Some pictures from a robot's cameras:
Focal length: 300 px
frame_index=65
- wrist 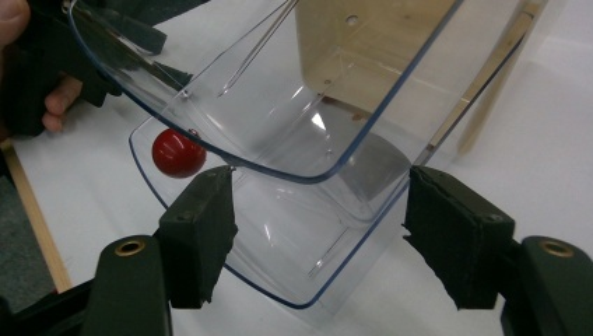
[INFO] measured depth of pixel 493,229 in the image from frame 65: 2.6 in
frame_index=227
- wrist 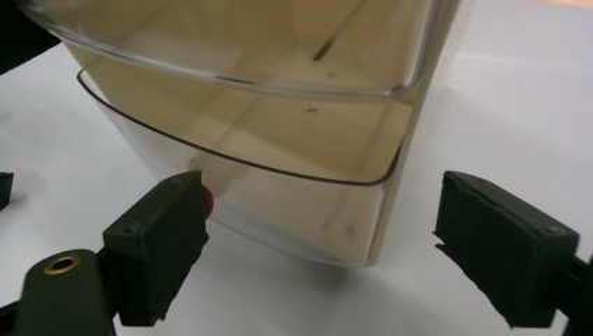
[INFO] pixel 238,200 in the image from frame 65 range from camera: 7.7 in
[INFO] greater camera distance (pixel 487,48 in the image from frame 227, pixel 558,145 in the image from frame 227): pixel 487,48 in the image from frame 227
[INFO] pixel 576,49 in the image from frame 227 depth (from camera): 8.6 in
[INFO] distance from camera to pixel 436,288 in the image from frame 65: 5.9 in
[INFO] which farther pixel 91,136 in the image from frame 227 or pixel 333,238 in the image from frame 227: pixel 91,136 in the image from frame 227
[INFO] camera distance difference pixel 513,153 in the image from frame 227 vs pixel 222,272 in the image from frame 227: 0.9 in
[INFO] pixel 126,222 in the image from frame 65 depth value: 7.7 in
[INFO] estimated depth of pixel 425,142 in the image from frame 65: 8.2 in
